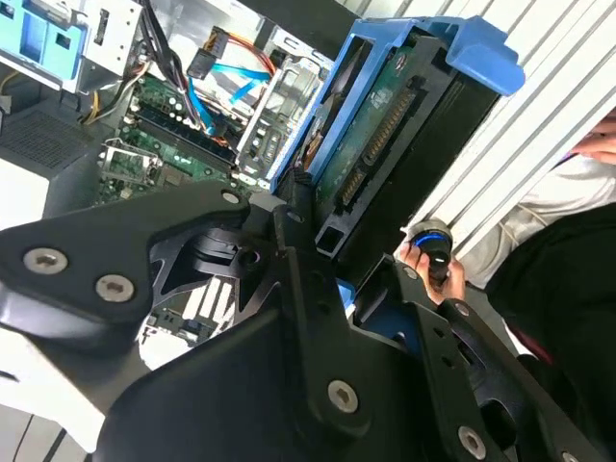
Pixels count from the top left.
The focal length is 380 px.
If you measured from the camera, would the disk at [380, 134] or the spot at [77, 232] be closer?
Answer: spot at [77, 232]
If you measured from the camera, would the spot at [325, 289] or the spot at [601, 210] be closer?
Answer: spot at [325, 289]
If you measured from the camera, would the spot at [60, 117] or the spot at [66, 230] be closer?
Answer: spot at [66, 230]
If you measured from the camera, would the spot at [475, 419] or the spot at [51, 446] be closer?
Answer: spot at [475, 419]
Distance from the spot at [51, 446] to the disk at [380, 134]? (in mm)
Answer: 1661
